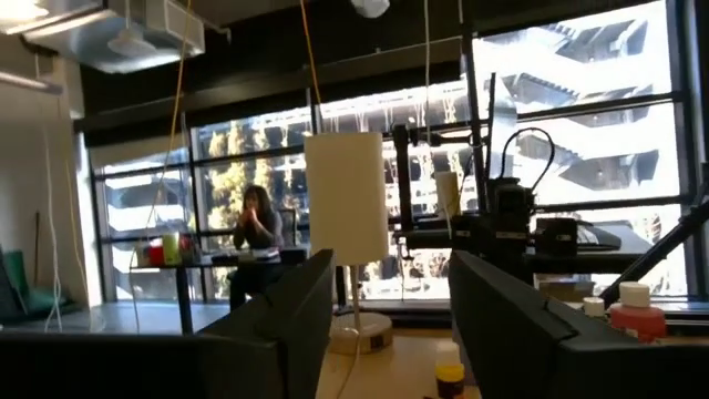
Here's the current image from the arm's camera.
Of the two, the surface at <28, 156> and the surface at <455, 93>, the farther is the surface at <28, 156>.
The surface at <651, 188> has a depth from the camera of 2.91 m.
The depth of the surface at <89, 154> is 4.40 m.
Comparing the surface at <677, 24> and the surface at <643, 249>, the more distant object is the surface at <677, 24>.
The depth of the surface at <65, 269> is 4.03 m.
